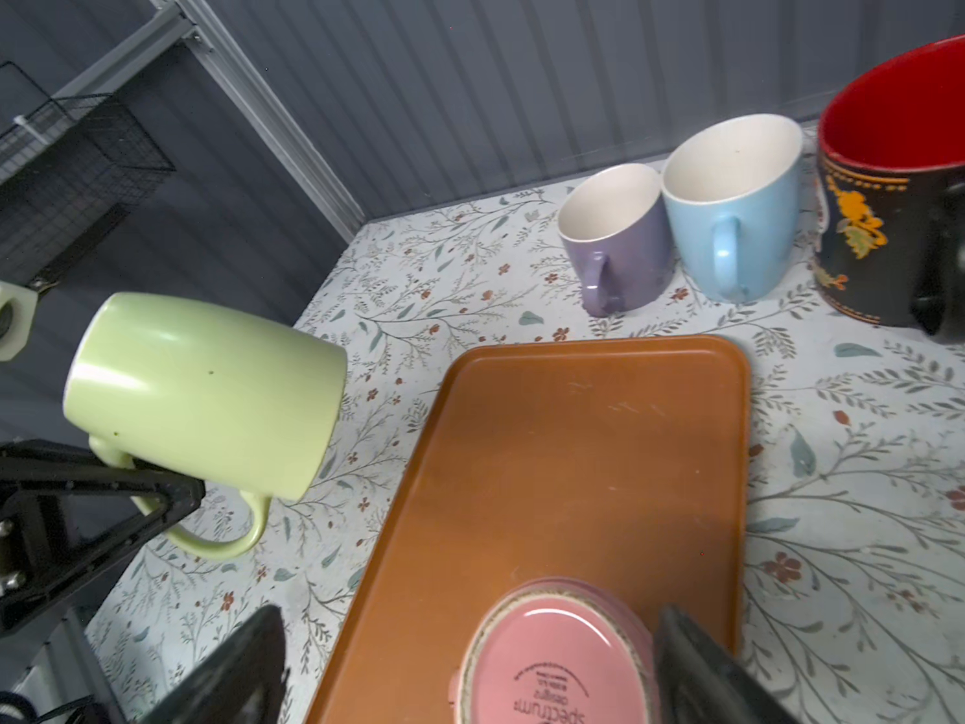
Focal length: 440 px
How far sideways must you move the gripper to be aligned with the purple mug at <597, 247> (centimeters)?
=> Right by 10.4 centimeters
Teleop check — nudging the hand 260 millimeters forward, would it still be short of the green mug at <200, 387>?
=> No
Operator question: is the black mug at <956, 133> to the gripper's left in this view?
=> No
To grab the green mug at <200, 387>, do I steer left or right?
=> Left
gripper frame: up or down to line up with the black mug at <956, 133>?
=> Up
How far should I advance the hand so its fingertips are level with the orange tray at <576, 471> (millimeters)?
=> 204 millimeters
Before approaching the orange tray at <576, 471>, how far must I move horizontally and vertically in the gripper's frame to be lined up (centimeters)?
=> Right by 8.4 centimeters, down by 12.0 centimeters
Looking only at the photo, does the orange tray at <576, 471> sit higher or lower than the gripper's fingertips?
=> Higher
